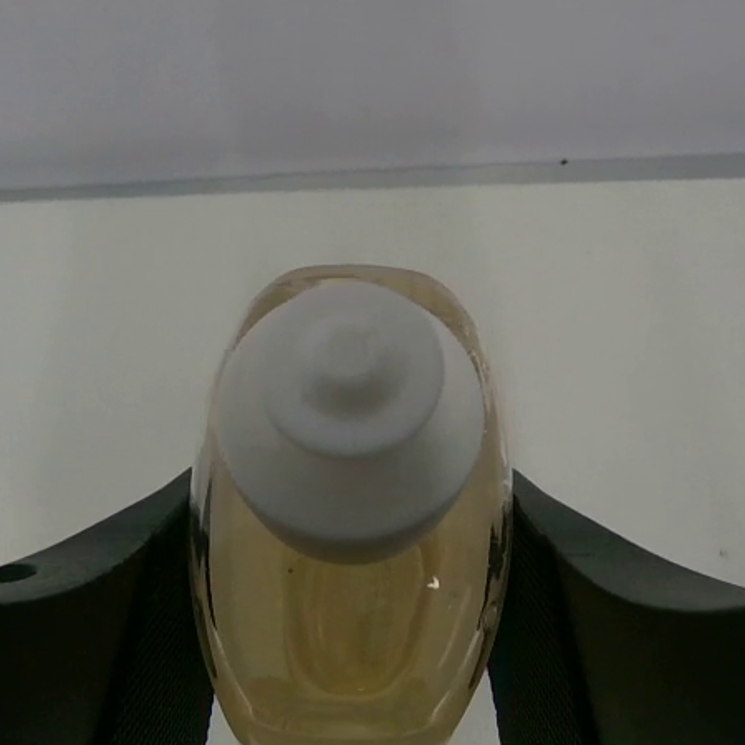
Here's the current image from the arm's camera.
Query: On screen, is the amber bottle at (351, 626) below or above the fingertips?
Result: The amber bottle at (351, 626) appears below the fingertips in the image.
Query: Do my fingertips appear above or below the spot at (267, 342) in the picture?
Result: In the picture, the fingertips are below the spot at (267, 342).
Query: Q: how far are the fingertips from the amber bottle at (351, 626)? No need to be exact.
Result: Around 55 millimetres, I'd say.
